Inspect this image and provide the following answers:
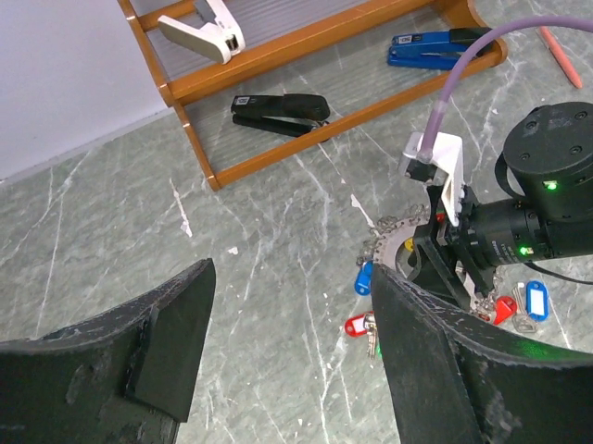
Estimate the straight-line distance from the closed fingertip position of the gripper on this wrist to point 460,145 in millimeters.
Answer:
217

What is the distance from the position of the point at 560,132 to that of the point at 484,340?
0.226m

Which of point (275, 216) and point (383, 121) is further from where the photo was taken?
point (383, 121)

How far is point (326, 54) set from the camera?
2.022ft

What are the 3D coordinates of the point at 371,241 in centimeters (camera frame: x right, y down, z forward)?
(9.9, 2.3, 47.9)

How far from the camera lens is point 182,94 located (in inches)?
15.82

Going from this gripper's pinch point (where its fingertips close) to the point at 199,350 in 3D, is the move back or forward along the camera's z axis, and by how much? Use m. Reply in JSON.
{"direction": "back", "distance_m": 0.022}

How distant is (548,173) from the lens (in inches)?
9.15

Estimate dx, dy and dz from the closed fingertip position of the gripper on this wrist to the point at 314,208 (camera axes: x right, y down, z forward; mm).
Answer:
(25, -41, 355)

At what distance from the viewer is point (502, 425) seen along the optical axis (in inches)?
2.28

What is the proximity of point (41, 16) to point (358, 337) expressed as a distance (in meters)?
0.532

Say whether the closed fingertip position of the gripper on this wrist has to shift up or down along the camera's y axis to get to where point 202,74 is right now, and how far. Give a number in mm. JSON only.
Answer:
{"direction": "up", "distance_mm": 186}

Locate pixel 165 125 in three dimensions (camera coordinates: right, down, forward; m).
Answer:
(-0.211, -0.161, 0.586)

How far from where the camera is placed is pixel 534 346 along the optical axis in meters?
0.073

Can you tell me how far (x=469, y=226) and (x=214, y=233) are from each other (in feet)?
1.068

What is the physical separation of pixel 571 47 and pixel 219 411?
752 millimetres

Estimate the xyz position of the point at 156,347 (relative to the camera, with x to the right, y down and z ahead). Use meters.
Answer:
(-0.034, 0.030, 0.088)

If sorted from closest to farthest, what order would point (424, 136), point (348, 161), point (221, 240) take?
point (424, 136), point (221, 240), point (348, 161)

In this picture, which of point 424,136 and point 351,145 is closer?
point 424,136

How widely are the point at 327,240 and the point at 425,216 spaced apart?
0.444ft

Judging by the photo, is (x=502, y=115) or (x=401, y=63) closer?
(x=502, y=115)

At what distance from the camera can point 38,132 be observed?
1.779 ft

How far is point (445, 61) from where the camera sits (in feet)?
1.862

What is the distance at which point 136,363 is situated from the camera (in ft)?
0.256

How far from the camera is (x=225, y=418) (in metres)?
0.409

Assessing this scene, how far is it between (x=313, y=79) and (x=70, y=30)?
345 millimetres

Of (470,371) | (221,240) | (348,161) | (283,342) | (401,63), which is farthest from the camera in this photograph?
(401,63)
